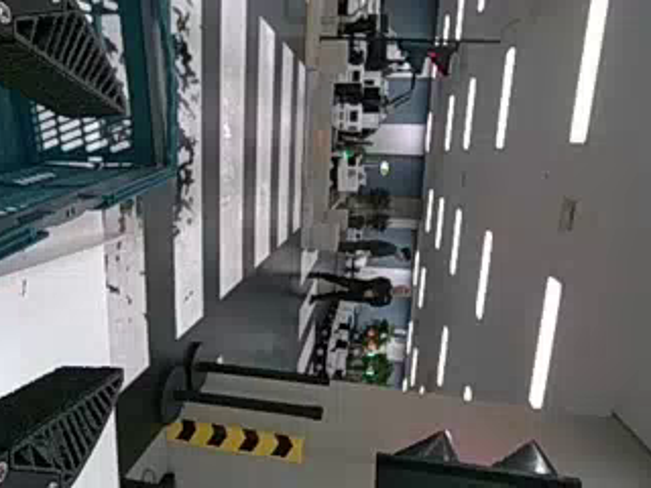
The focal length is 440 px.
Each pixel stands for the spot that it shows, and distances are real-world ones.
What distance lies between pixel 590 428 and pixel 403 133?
11680 mm

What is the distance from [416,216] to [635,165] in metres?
11.218

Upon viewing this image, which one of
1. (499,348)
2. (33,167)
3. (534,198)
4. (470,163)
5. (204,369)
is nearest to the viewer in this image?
(33,167)

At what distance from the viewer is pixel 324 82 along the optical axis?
7175 mm

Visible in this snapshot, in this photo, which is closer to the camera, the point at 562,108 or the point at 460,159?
the point at 562,108

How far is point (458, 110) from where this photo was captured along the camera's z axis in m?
9.475

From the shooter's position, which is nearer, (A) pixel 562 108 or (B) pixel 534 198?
(A) pixel 562 108

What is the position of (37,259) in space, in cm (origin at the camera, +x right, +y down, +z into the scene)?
(-28.7, 1.5, 41.6)

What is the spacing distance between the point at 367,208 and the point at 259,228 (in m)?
10.314

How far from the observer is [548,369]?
4.047 metres

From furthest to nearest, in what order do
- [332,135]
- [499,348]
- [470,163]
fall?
[332,135]
[470,163]
[499,348]

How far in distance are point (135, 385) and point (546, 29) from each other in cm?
512.3

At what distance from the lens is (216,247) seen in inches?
121.74

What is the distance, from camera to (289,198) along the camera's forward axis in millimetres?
5544

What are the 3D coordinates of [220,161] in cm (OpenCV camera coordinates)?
(-73.2, -57.5, 302.6)

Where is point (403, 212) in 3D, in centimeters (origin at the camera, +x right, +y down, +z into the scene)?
(243.9, -99.8, 1419.0)

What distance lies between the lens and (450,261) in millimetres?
8981

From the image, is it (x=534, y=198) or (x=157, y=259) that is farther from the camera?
(x=534, y=198)

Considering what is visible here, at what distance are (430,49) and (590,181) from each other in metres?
3.282

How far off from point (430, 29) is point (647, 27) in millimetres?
10883

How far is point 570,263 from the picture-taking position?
3768 millimetres

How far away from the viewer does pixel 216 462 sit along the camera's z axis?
2.490 m

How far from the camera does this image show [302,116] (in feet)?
19.645
